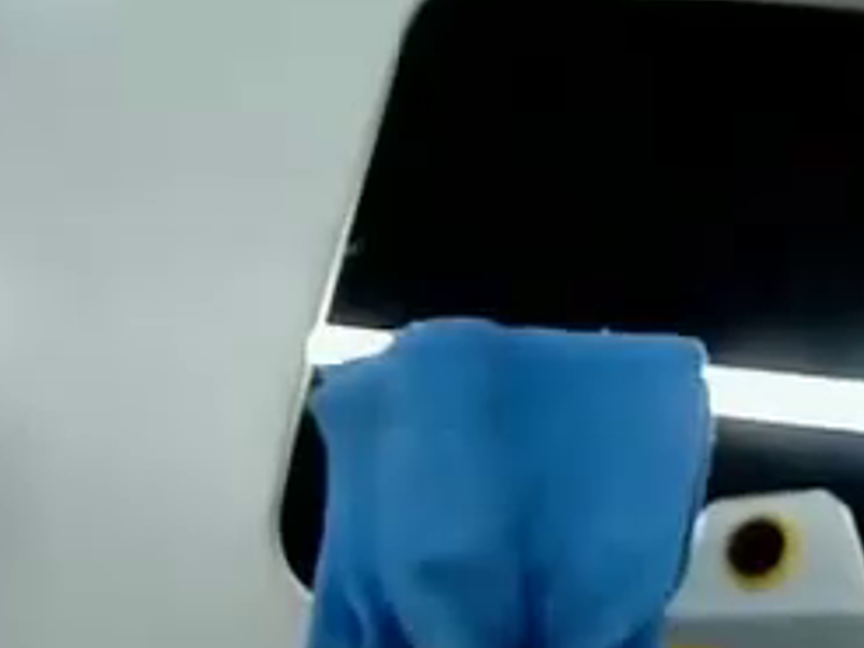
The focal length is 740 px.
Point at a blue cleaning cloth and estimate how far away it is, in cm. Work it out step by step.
Location: (512, 467)
Opposite edges: (327, 512), (691, 522)
Apparent size = sqrt((691 - 327)^2 + (522 - 512)^2) = 364 px
Actual size: about 6.0 cm
Depth = focal length * actual size / apparent size = 740 * 6.0 / 364 = 12.2 cm
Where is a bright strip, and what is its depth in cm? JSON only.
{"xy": [760, 397], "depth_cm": 12.7}
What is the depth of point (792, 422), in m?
0.123
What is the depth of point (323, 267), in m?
0.181
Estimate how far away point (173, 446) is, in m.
0.187
